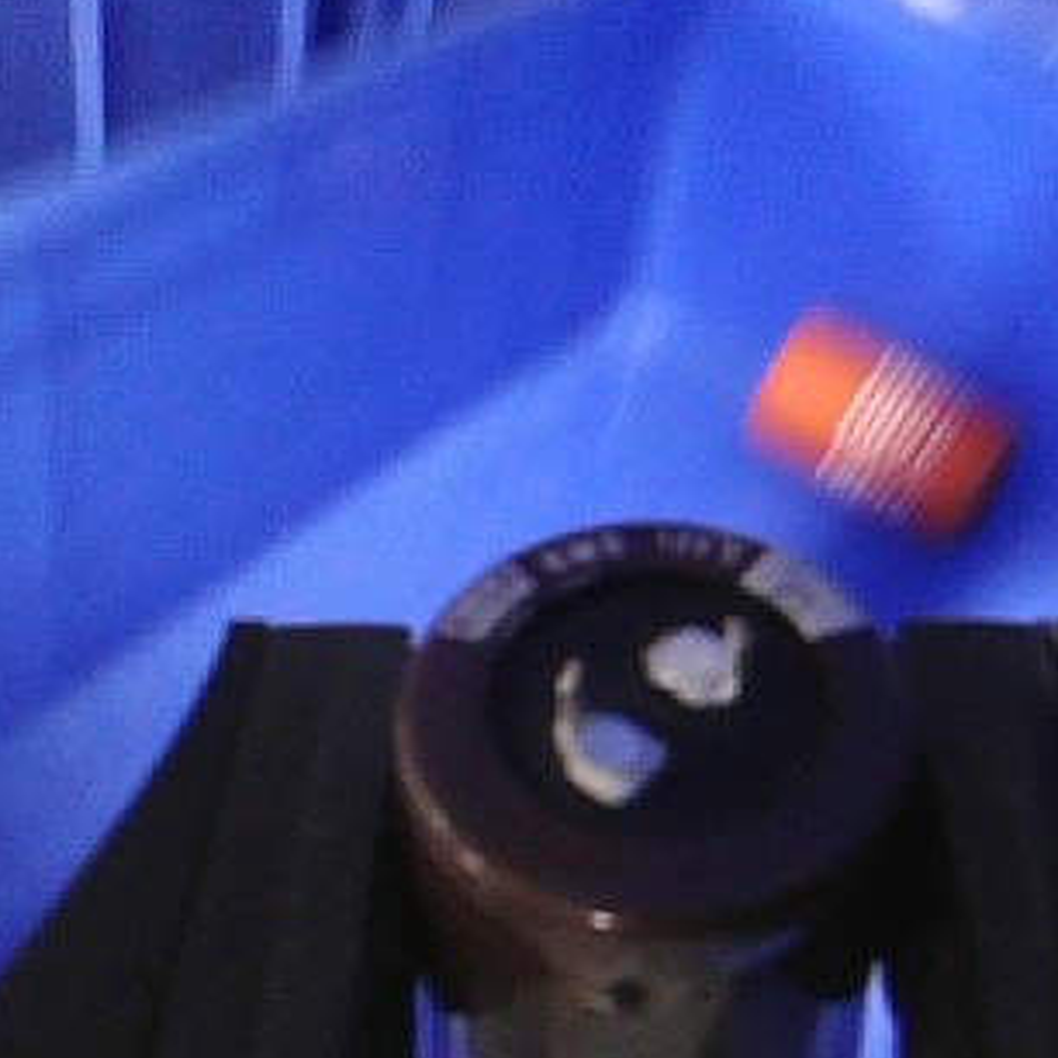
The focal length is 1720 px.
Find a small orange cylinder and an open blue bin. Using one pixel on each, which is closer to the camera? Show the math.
Small orange cylinder: at (876, 423), depth ≈ 53.5 cm
Open blue bin: at (63, 444), depth ≈ 39.9 cm
Comparison: 39.9 < 53.5
Closer: open blue bin
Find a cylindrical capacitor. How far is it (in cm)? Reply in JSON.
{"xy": [644, 772], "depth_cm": 9.4}
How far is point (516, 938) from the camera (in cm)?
8.8
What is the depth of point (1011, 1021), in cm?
7.8
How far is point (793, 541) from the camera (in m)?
0.531
